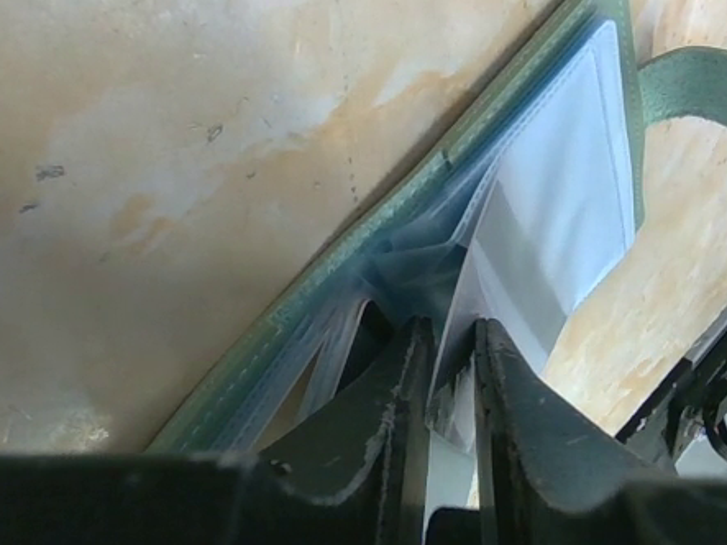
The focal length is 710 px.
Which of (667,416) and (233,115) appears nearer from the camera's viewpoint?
(233,115)

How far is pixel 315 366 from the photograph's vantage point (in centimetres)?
13.5

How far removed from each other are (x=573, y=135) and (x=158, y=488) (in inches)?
5.47

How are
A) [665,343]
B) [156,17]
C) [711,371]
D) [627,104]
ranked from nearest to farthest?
[156,17], [627,104], [665,343], [711,371]

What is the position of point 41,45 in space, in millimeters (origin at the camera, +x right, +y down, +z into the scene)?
(-35, -25, 82)

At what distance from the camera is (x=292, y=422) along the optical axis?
138 millimetres

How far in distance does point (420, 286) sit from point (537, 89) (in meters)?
0.046

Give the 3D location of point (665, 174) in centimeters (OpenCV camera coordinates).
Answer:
(10.0, -3.2, 22.4)

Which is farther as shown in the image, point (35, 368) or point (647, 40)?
point (647, 40)

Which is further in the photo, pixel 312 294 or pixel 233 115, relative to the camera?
pixel 312 294

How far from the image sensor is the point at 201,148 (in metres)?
0.102

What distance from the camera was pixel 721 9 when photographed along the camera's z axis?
0.191 meters

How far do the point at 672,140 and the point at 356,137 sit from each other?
0.135 m

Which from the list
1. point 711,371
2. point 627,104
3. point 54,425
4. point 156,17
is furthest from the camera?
point 711,371

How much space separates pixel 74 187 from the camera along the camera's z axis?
0.093 m

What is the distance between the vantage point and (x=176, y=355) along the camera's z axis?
120 millimetres

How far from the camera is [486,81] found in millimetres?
137

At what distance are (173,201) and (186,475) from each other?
74 millimetres

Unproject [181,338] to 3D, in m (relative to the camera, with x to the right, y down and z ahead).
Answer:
(-0.029, 0.011, 0.119)

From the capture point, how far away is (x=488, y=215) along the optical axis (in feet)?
0.465

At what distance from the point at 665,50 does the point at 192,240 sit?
5.48 inches

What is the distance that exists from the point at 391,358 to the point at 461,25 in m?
0.060

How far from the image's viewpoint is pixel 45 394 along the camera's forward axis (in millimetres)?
107
